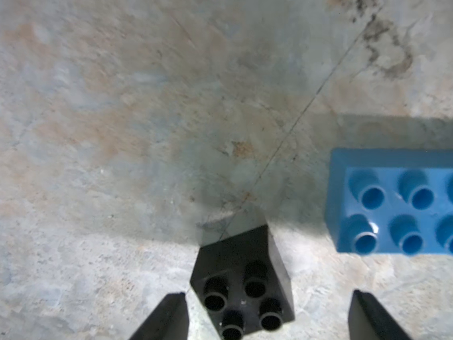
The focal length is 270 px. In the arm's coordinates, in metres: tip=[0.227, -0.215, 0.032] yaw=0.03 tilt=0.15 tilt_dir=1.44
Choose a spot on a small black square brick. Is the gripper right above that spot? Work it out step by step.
Small black square brick: at (242, 283)
Spot straight below the gripper: (266, 300)
Error right in the image ≈ -0.009 m
Error up in the image ≈ 0.004 m
Image right, in the arm's axes = (cos(yaw), sin(yaw)) = (cos(0.03), sin(0.03)) = (1.000, 0.030)
Image up, in the arm's axes = (-sin(yaw), cos(yaw)) = (-0.030, 1.000)
Move = error right × image right + error up × image up = -0.009 × (1.000, 0.030) + 0.004 × (-0.030, 1.000) = (-0.009, 0.004) m
New position = tip + move = (0.227, -0.215) + (-0.009, 0.004) = (0.218, -0.211) m
Distance to move = √((-0.009)² + 0.004²) = 0.010 m
Lined up (within 0.02 m)? 0.010 < 0.02, so yes
